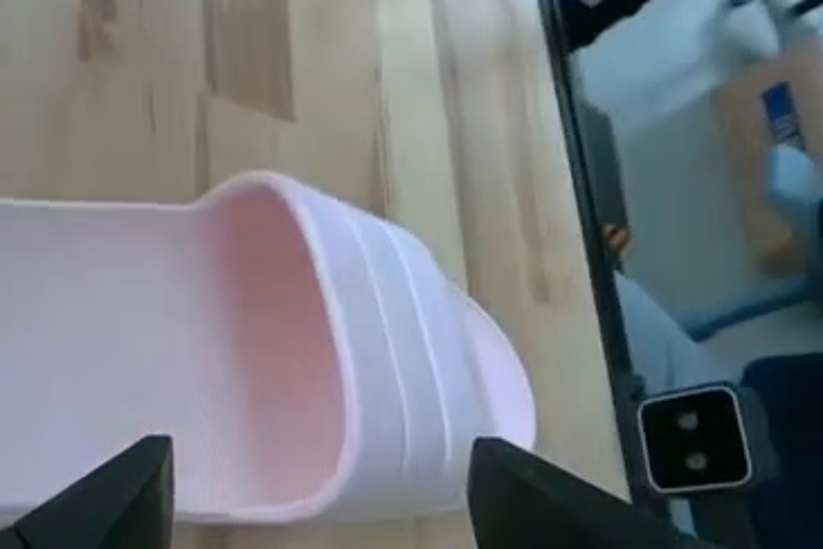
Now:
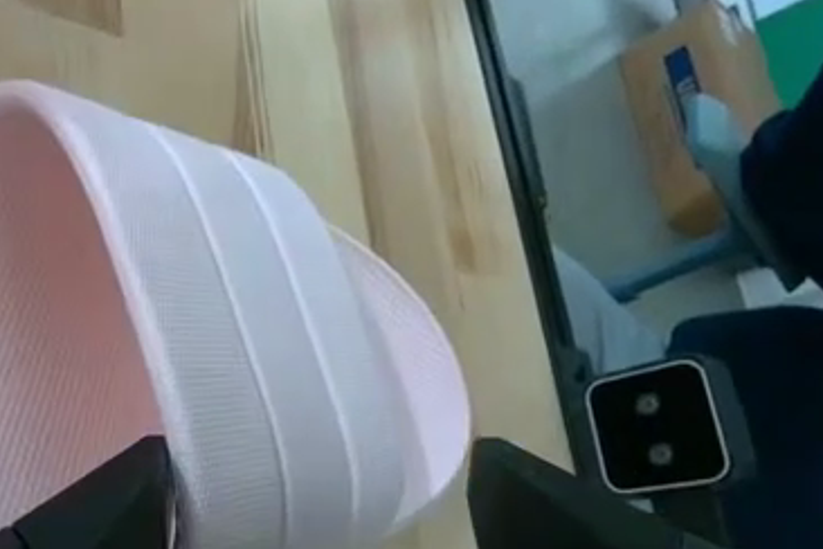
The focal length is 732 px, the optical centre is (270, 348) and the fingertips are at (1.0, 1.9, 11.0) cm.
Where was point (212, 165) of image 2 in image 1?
[376, 235]
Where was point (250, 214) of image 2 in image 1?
[398, 273]
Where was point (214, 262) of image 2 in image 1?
[377, 306]
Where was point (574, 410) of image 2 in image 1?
[627, 423]
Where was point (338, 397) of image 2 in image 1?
[445, 406]
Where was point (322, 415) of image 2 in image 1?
[435, 418]
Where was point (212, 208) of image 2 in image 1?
[376, 267]
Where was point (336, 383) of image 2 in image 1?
[445, 396]
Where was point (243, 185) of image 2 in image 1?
[394, 251]
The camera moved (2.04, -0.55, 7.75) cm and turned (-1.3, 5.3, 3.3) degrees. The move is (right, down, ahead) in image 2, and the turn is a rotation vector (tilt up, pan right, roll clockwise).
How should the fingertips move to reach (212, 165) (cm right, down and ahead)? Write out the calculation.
Match in image 1: (376, 235)
Lens distortion: small
Corrected for the turn = (376, 235) rotated by (1.3, -5.3, -3.3) degrees = (301, 215)
Parallax in x = 301 − 212 = 89 px
Pixels from centre = 301 − 270 = 31 px
Depth = (focal length × move right − pixels from centre × move ahead) / parallax = (732 × 2.04 − 31 × 7.75) / 89 = (1493.28 − 240.25) / 89 = 1253.03 / 89 = 14.1 cm
Right of the camera = (x − centre x) × depth / focal length = (212 − 270) × 14.1 / 732 = -1.1 cm
Down from the camera = (y − centre y) × depth / focal length = (165 − 348) × 14.1 / 732 = -3.5 cm
From the fingertips = (right, down, depth) − fingertips = (-1.1, -3.5, 14.1) − (1.0, 1.9, 11.0) = (-2.1, -5.4, 3.1) cm
Between the fingers? no
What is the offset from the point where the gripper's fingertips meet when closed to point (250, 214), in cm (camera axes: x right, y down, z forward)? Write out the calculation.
Match in image 1: (398, 273)
Lens distortion: small
Corrected for the turn = (398, 273) rotated by (1.3, -5.3, -3.3) degrees = (324, 252)
Parallax in x = 324 − 250 = 74 px
Pixels from centre = 324 − 270 = 54 px
Depth = (focal length × move right − pixels from centre × move ahead) / parallax = (732 × 2.04 − 54 × 7.75) / 74 = (1493.28 − 418.5) / 74 = 1074.78 / 74 = 14.5 cm
Right of the camera = (x − centre x) × depth / focal length = (250 − 270) × 14.5 / 732 = -0.4 cm
Down from the camera = (y − centre y) × depth / focal length = (214 − 348) × 14.5 / 732 = -2.7 cm
From the fingertips = (right, down, depth) − fingertips = (-0.4, -2.7, 14.5) − (1.0, 1.9, 11.0) = (-1.4, -4.6, 3.5) cm
Between the fingers? no
